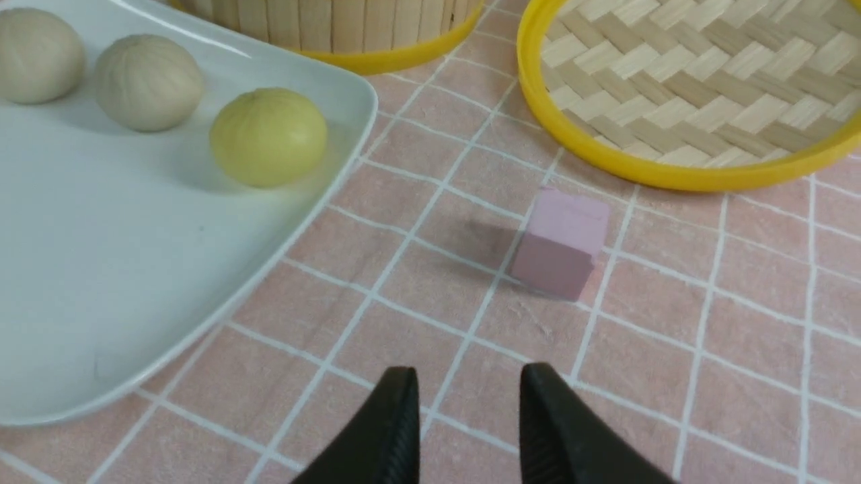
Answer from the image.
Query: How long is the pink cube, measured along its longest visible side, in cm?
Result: 4.7
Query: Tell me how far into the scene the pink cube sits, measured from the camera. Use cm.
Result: 26.6
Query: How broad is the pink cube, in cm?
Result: 3.2
